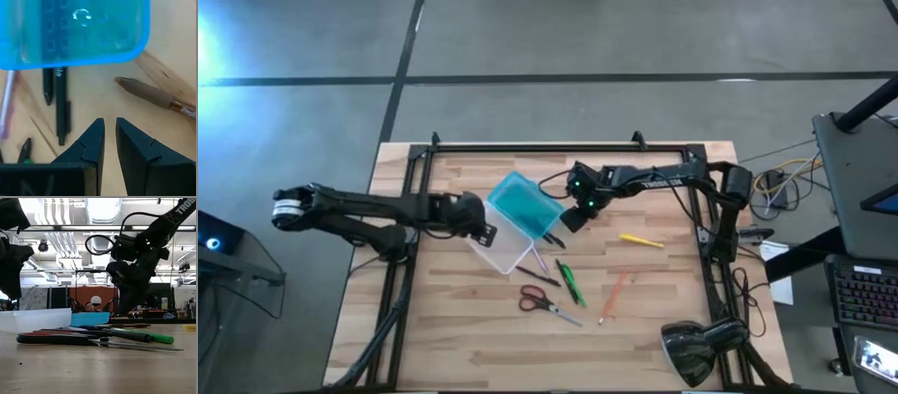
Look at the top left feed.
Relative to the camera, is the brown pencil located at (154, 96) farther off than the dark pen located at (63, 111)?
No
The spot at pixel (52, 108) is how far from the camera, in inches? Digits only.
6.9
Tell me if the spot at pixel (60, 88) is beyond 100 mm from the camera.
Yes
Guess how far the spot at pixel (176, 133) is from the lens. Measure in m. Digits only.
0.128
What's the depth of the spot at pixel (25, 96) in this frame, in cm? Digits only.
18.9
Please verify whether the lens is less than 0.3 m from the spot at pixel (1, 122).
Yes
